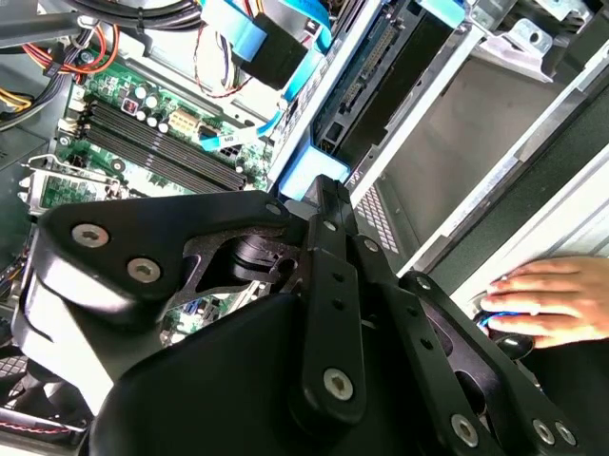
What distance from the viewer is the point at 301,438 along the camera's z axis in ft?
0.198

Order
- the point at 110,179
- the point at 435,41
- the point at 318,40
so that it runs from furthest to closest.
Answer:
the point at 110,179 > the point at 318,40 > the point at 435,41

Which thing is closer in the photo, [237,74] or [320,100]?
[320,100]

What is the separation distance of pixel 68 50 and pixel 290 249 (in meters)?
0.247

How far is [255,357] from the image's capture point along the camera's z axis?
0.070m

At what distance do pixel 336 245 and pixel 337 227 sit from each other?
0.012 meters

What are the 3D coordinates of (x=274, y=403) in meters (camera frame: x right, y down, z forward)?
(-0.005, 0.030, 0.064)

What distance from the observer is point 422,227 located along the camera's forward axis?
22.9 centimetres

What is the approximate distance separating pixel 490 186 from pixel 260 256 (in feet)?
0.355

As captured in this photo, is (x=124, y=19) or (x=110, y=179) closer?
(x=124, y=19)

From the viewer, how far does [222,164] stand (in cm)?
31.1

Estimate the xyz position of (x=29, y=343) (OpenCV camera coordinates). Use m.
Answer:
(-0.059, 0.025, 0.080)

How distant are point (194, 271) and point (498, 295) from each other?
38.5cm

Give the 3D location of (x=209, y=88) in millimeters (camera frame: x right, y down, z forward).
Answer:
(-73, -108, 293)

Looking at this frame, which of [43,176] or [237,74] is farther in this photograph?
[43,176]

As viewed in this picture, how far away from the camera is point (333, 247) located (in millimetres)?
111

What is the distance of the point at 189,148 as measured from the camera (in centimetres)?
30.2

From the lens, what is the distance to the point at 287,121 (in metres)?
0.211

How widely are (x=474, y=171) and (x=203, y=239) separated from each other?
6.56 inches

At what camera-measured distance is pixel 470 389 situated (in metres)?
0.100

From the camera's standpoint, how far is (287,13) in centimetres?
26.9

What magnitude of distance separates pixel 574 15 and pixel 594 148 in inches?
1.95

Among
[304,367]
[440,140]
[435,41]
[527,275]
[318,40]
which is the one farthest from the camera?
[527,275]
